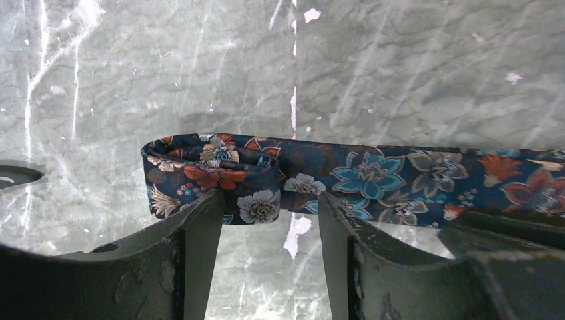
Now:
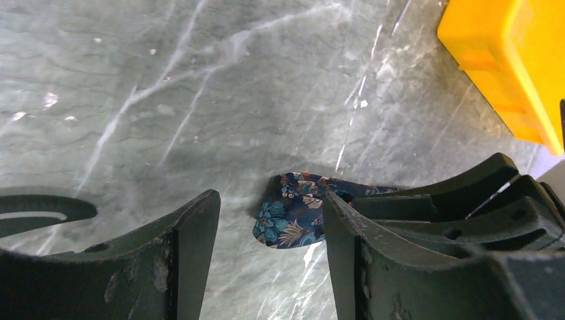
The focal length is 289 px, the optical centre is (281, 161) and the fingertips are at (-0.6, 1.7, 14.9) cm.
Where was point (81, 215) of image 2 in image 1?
[30, 179]
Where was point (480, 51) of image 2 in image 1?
out of view
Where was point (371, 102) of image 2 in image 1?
[329, 7]
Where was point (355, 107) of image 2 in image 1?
[294, 26]
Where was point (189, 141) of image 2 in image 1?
[87, 114]
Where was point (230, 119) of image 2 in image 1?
[115, 85]
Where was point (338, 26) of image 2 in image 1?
out of view
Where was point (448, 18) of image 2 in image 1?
out of view
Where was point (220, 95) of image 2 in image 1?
[96, 63]
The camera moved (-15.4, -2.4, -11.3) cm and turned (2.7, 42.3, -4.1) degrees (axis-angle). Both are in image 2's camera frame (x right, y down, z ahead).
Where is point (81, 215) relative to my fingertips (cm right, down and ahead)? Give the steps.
Match in image 1: (30, 179)
Lens distortion: small
Corrected for the turn = (30, 179) rotated by (-2.7, -42.3, 4.1) degrees = (-2222, 178)
Disparity in x = -2222 - 81 = -2303 px
Pixels from centre = -2222 - 281 = -2503 px
Depth = (focal length × move right - pixels from centre × move ahead) / disparity = (289 × (-15.4) - (-2503) × (-11.3)) / (-2303) = (-4450.6 - 28283.9) / (-2303) = -32734.5 / (-2303) = 14.2 cm
Right of the camera ≈ -10.0 cm
Down from the camera ≈ 2.7 cm
From the fingertips = (right, down, depth) - fingertips = (-10.0, 2.7, 14.2) - (-0.6, 1.7, 14.9) = (-9.4, 1.0, -0.7) cm
Is that point where the fingertips would close? no
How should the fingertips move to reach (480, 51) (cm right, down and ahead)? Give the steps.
Match in image 1: out of view, so can't triangulate
Depth by eye ≈ 25.0 cm
Right of the camera ≈ 17.4 cm
Down from the camera ≈ -9.7 cm
From the fingertips = (right, down, depth) - fingertips = (17.4, -9.7, 25.0) - (-0.6, 1.7, 14.9) = (18.0, -11.4, 10.1) cm
Is that point where the fingertips would close? no
